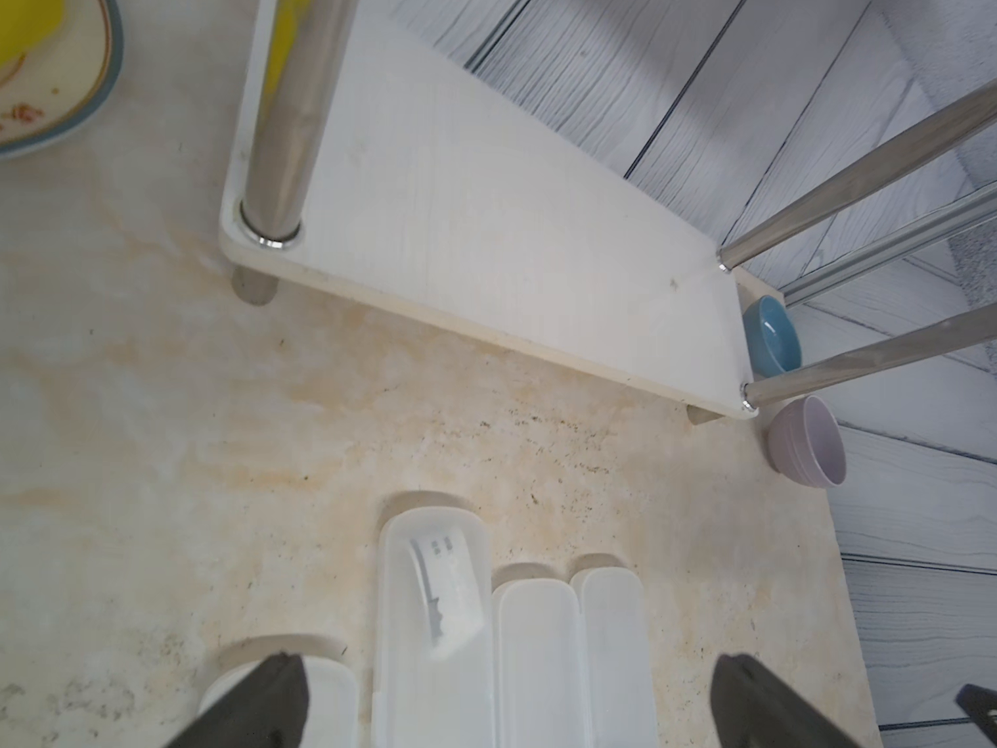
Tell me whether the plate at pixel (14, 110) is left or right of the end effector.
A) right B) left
B) left
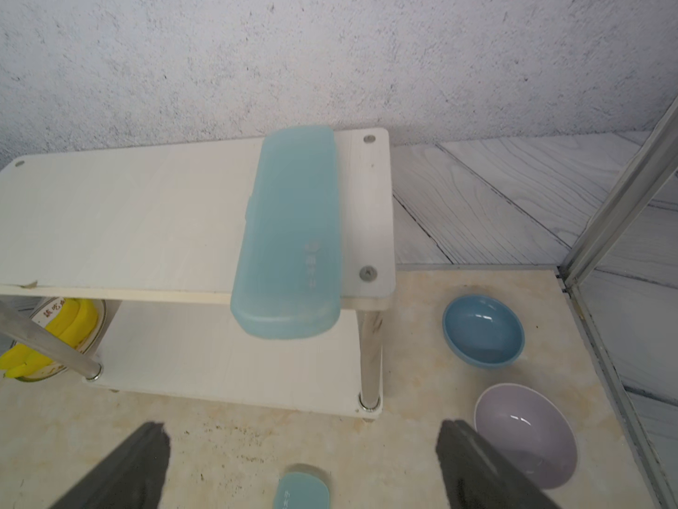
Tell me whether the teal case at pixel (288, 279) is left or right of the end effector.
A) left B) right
A) left
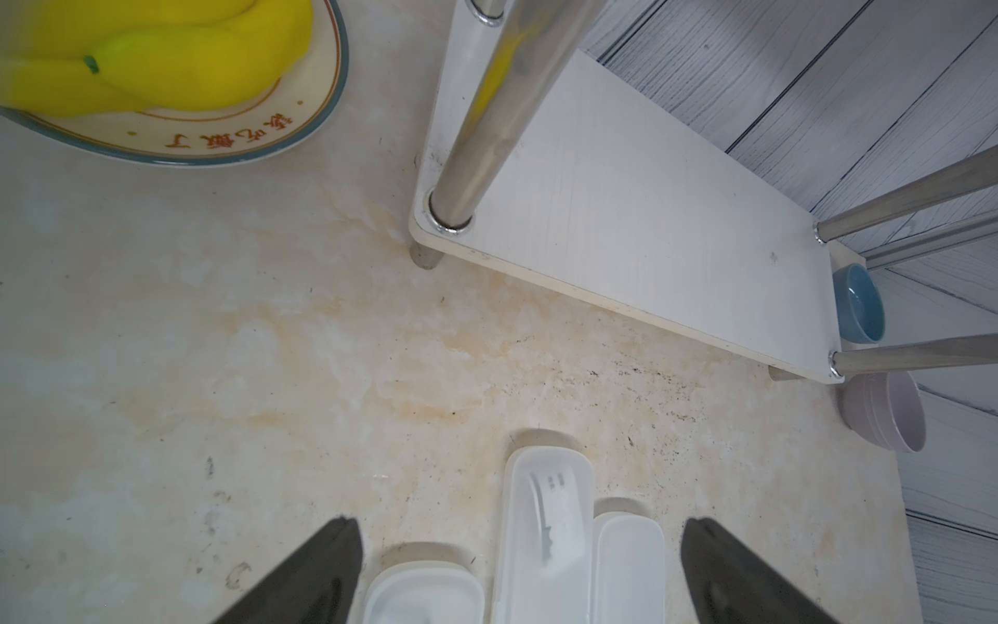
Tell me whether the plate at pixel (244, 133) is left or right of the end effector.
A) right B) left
B) left
